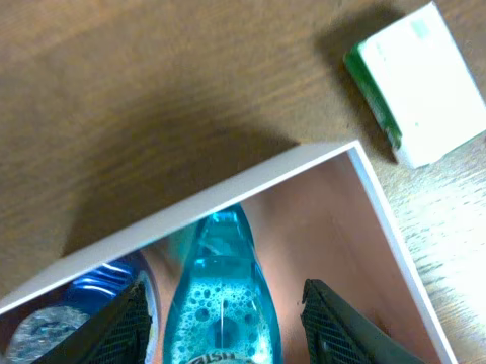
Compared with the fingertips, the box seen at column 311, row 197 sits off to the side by 0.06 m to the right.
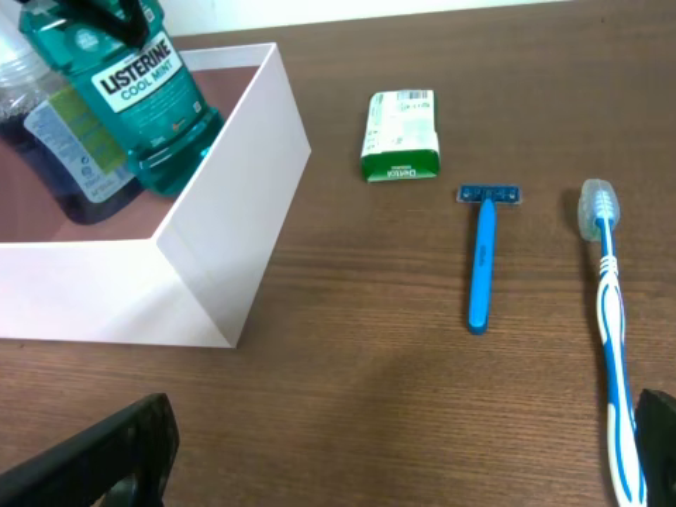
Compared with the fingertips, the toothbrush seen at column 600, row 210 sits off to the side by 0.12 m to the right.
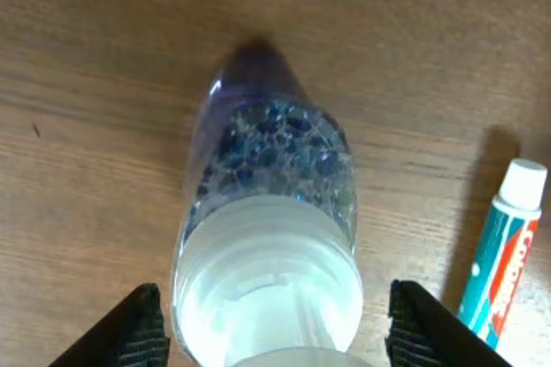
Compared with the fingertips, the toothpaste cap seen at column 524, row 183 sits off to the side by 0.11 m to the right.
